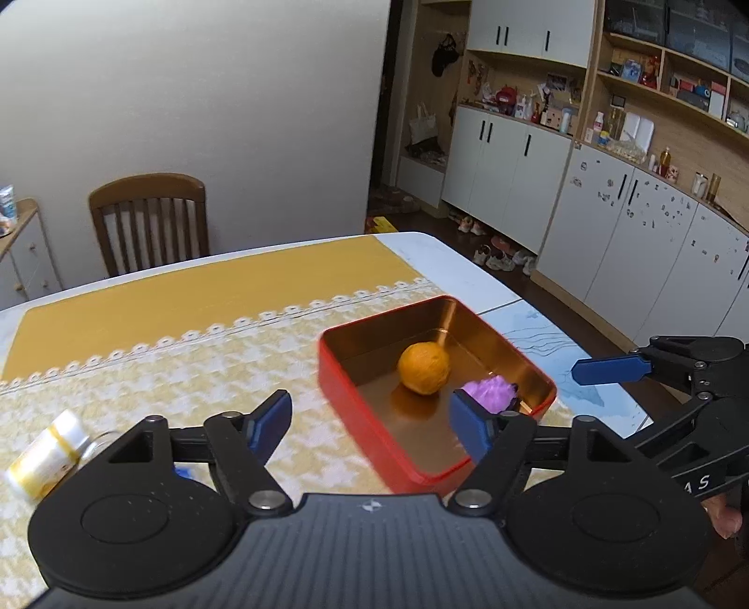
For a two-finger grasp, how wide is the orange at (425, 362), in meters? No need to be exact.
Roughly 0.05 m
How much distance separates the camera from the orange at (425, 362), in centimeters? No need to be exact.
Roughly 34 cm
